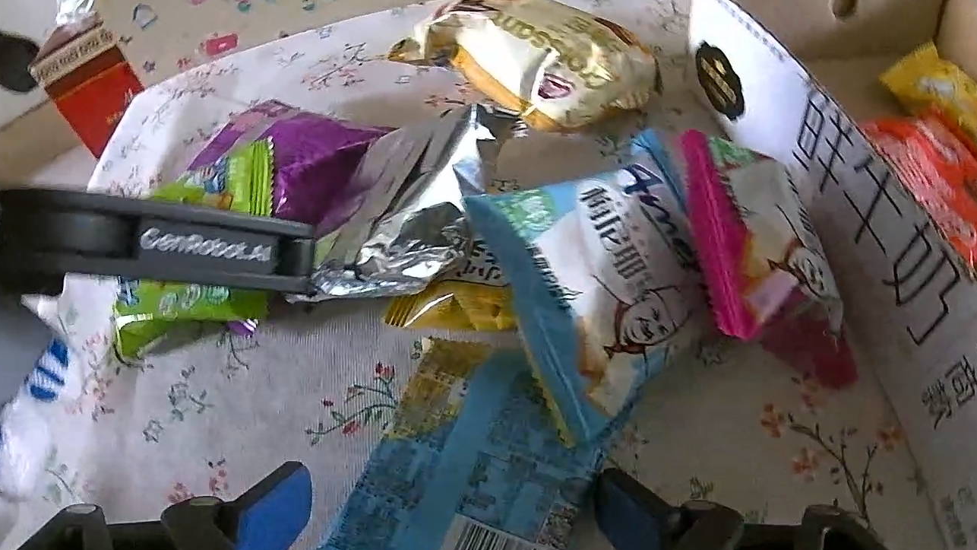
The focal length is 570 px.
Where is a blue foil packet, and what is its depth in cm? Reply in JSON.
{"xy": [451, 529], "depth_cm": 14.7}
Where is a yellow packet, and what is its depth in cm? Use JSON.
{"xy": [561, 65], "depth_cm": 20.8}
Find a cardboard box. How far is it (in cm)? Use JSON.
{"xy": [801, 11], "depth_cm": 19.9}
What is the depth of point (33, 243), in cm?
9.4
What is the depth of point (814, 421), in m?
0.153
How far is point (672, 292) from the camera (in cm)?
15.1
